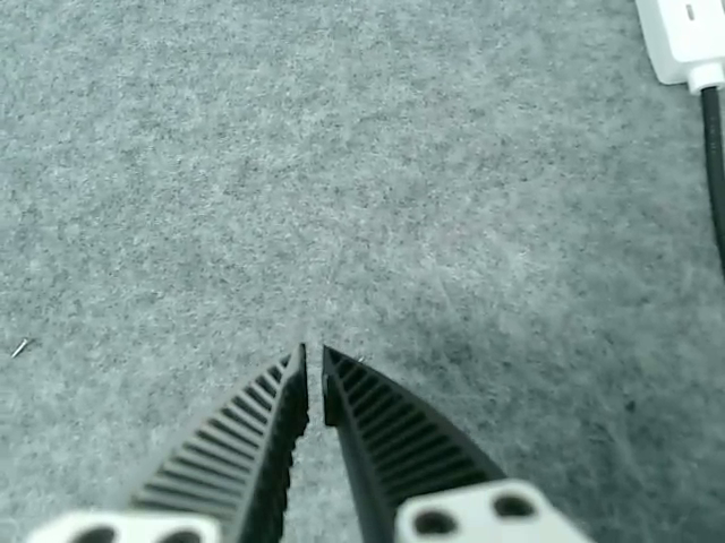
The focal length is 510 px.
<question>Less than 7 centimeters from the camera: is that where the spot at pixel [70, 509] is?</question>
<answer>no</answer>
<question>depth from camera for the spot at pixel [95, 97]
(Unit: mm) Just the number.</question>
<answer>193</answer>
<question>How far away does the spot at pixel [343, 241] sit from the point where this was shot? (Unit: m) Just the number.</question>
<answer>0.166</answer>
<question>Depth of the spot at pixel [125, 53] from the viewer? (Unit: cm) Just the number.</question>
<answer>19.6</answer>
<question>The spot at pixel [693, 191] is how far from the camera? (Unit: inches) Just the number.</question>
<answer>6.2</answer>
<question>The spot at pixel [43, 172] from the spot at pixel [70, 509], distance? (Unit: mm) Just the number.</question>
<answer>114</answer>
